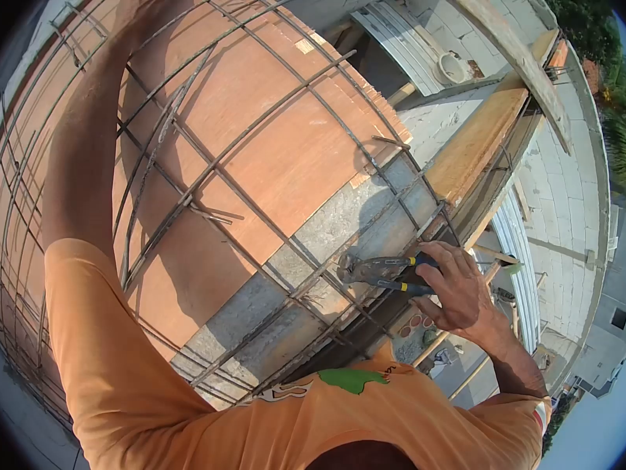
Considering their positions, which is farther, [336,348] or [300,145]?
[336,348]

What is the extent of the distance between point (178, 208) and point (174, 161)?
5.8 cm

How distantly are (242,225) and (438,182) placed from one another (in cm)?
34.2

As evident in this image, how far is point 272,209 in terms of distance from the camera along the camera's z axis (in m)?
0.27

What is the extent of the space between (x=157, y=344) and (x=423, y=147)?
31.38 inches

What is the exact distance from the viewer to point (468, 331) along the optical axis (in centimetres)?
23.9

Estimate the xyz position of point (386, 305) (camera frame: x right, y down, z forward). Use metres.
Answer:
(0.126, 0.122, 0.386)

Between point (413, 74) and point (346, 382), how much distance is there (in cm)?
184.4

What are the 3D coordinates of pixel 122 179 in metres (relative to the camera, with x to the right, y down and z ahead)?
(-0.233, -0.067, 0.217)

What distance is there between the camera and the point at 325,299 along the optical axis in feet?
1.05

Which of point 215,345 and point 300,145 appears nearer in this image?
point 300,145

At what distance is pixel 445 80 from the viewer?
132.7 cm

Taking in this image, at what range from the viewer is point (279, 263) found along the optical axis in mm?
296

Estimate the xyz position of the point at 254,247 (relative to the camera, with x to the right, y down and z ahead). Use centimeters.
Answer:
(-6.8, 1.4, 27.3)

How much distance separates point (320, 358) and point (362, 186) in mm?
264

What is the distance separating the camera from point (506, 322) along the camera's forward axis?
224 mm

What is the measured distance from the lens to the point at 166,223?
0.23 metres

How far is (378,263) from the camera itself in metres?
0.29

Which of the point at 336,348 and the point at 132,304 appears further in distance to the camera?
the point at 336,348

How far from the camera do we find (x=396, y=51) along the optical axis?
4.169ft

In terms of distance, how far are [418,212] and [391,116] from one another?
0.461 feet
